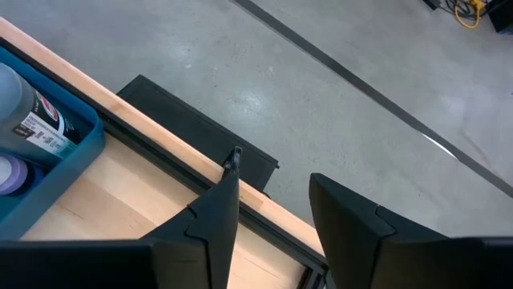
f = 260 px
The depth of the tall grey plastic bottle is 20 cm.
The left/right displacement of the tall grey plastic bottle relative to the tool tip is 18 cm to the left.
